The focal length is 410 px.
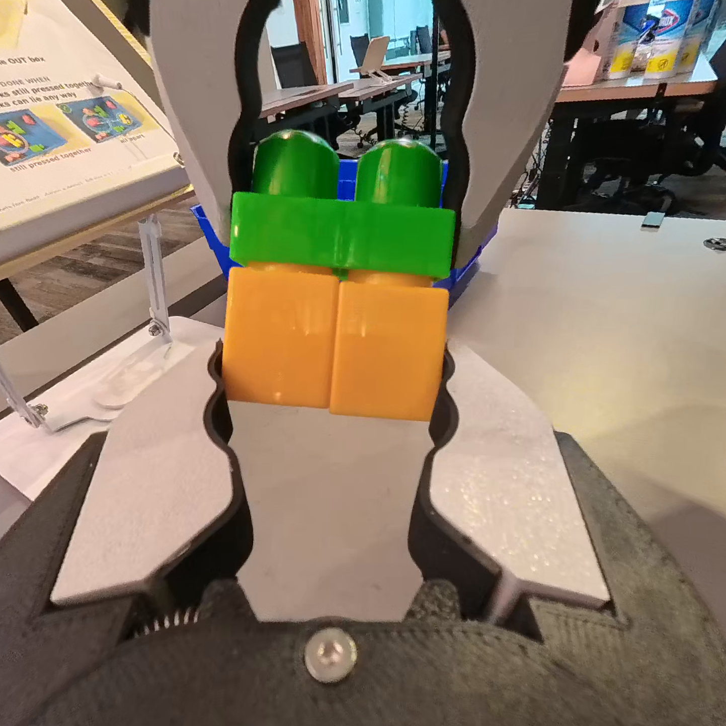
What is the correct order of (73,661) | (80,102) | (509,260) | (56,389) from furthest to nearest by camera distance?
(509,260), (56,389), (80,102), (73,661)

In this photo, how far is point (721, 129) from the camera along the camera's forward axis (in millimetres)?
1766

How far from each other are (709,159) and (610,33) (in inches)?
32.64

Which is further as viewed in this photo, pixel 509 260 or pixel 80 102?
pixel 509 260

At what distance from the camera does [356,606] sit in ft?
0.697

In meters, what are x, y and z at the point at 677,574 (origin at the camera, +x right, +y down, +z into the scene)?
(0.047, 0.032, 0.065)

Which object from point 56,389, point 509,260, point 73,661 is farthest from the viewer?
point 509,260

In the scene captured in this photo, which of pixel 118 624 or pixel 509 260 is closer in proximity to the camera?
pixel 118 624

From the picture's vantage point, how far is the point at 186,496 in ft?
0.231

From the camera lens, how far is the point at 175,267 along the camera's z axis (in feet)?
1.920

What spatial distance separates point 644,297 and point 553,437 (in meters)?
0.411

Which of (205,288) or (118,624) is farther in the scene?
(205,288)

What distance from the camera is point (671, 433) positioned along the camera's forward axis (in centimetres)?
28.9

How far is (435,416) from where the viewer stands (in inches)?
4.22

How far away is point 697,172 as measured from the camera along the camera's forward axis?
1.854m

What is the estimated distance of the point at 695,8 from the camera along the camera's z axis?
1.249 m

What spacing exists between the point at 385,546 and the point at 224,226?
0.196m

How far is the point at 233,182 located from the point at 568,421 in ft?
0.915

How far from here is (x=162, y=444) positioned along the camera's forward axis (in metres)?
0.081

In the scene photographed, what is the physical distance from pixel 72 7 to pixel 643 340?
0.543 m

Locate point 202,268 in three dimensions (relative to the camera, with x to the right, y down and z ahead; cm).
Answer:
(-23.4, -13.5, 57.1)

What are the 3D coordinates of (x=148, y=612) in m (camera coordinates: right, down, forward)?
(-0.033, 0.038, 0.058)

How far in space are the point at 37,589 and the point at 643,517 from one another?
285 mm
